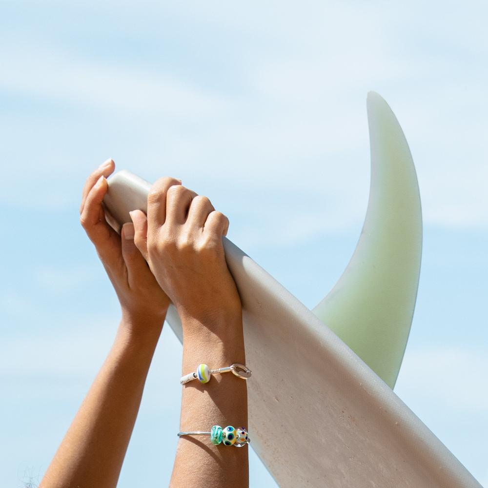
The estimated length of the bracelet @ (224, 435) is 2.4 in.
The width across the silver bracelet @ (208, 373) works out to 2.4 in.
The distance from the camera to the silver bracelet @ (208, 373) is 34.6 in.
